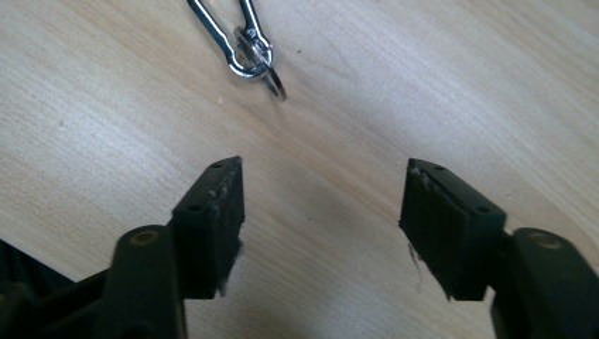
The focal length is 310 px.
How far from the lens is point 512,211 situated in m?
0.135

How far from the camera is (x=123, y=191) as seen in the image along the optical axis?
12.4cm

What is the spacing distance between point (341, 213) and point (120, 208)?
9.1cm

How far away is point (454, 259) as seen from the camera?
73mm

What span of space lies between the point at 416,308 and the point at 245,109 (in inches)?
4.48

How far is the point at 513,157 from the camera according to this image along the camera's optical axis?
13.4 cm

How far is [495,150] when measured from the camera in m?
0.133

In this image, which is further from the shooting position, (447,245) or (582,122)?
(582,122)

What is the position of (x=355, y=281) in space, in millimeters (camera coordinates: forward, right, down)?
(132, 24, 49)

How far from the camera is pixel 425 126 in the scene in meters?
0.131

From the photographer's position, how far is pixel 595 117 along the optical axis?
135mm

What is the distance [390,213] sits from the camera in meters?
0.132

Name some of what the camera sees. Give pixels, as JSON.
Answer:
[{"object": "ring", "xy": [243, 43]}]

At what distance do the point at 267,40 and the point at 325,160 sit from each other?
54mm

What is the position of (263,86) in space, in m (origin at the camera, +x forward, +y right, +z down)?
(0.125, -0.014, -0.034)

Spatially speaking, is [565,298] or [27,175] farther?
[27,175]

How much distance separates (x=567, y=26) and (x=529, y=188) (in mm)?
72

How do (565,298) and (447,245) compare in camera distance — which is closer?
(565,298)
